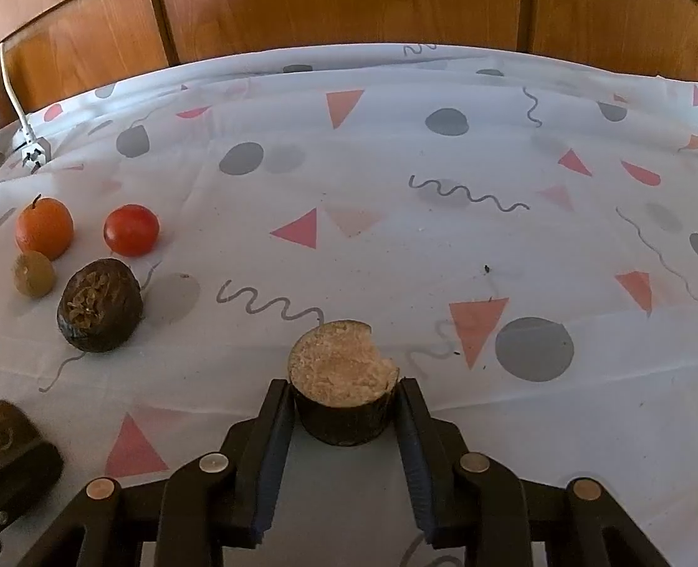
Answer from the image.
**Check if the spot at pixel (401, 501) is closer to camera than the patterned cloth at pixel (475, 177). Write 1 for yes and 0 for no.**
1

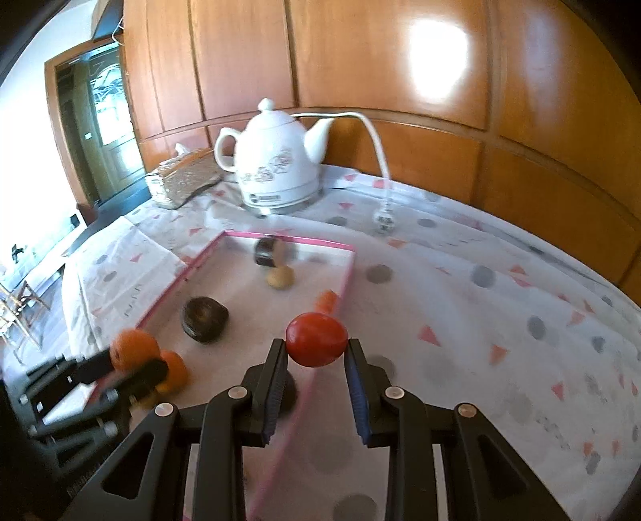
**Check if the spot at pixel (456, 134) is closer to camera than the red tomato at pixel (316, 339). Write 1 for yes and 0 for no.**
0

